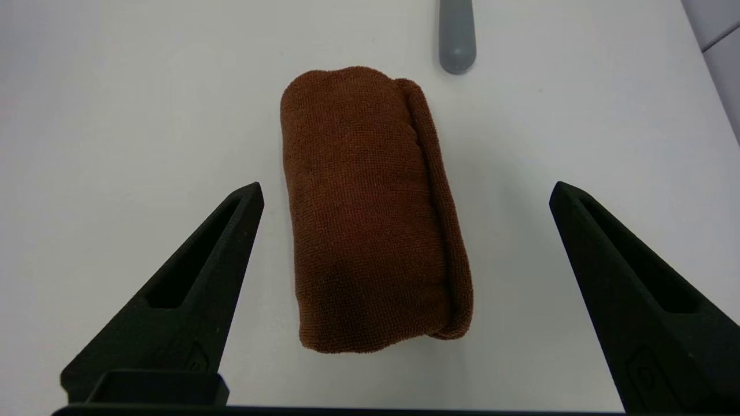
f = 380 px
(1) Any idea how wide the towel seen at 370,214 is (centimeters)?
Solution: 7.4 cm, roughly.
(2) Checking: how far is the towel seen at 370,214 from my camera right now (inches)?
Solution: 6.2 in.
